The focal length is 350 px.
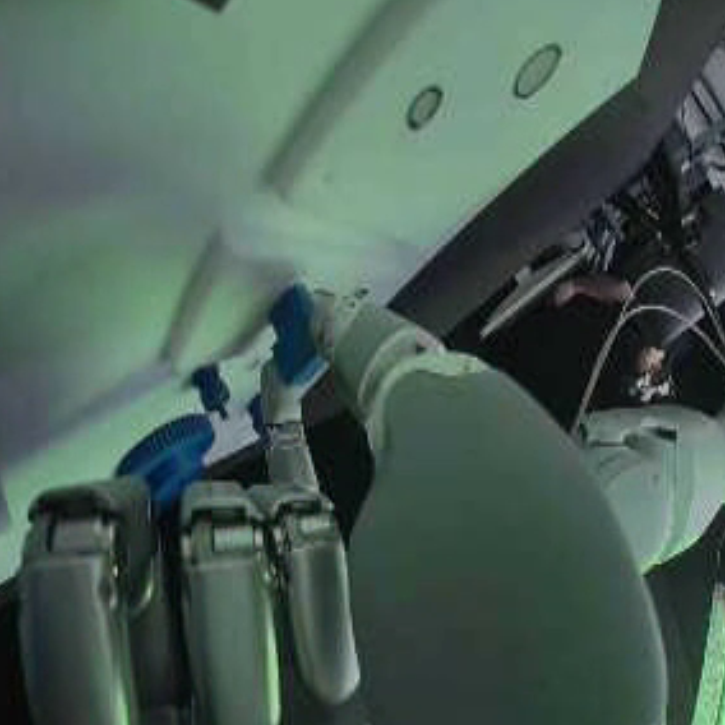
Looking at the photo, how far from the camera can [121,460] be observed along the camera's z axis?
15.2cm

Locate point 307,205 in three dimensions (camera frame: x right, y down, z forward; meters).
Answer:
(-0.016, -0.038, 0.101)

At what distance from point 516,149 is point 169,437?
21.1cm

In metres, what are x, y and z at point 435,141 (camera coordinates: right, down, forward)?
(0.025, -0.063, 0.112)

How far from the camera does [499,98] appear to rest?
0.107m

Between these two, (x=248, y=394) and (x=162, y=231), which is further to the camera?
(x=248, y=394)

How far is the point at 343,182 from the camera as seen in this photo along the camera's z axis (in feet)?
0.337

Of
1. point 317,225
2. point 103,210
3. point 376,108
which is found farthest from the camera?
point 317,225

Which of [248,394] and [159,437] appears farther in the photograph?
[248,394]

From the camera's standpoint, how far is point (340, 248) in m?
0.140

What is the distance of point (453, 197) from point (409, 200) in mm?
36

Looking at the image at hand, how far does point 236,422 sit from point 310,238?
0.164 m

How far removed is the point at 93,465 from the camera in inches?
5.16

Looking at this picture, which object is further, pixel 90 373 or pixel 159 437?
pixel 159 437

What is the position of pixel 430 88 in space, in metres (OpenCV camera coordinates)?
(0.018, -0.063, 0.087)

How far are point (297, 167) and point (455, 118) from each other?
0.057 meters

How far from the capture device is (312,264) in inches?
5.29

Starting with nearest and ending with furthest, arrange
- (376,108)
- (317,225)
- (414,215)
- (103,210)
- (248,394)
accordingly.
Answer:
(103,210) → (376,108) → (317,225) → (414,215) → (248,394)

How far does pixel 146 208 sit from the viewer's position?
2.73 inches

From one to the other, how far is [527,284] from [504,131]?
4.779 ft

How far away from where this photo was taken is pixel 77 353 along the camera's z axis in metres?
0.080

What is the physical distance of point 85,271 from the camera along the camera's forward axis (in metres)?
0.066

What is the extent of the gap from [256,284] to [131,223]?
0.175 ft
